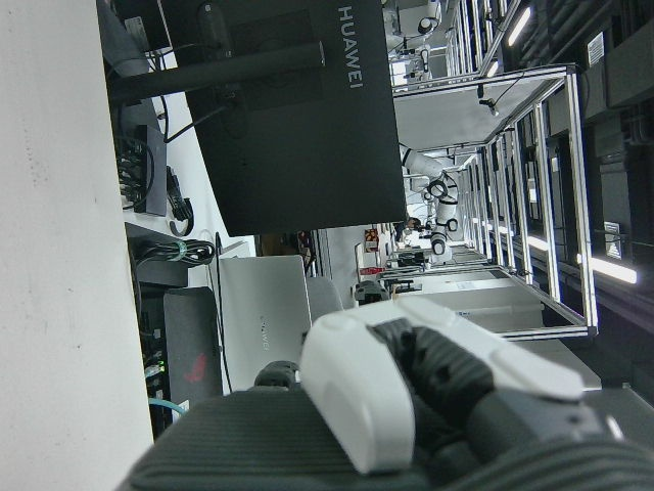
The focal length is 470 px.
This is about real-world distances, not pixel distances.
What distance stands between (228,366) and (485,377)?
3.035ft

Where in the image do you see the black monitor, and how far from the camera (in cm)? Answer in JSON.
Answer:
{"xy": [295, 113], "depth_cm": 74.5}

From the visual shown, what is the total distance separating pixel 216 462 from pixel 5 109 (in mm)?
482

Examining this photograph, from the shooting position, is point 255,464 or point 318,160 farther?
point 318,160

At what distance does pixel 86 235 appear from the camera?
0.537m

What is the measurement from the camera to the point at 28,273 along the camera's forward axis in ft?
1.473

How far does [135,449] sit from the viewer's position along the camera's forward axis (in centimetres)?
57.8

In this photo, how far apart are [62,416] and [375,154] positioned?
535 mm

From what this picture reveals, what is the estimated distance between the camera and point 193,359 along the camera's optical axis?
2.686 feet

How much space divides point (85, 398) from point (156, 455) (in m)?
0.491

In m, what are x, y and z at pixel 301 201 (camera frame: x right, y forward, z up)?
(-0.046, 0.817, 0.083)

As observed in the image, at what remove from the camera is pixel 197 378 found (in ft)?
2.702

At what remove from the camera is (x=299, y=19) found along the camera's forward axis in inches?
26.80

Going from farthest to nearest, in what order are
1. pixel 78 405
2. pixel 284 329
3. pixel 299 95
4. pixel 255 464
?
pixel 284 329
pixel 299 95
pixel 78 405
pixel 255 464

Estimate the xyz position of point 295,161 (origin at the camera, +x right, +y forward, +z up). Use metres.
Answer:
(-0.054, 0.785, 0.146)

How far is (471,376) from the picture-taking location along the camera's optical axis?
0.289ft

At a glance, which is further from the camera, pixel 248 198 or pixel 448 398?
pixel 248 198

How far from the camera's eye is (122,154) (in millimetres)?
711
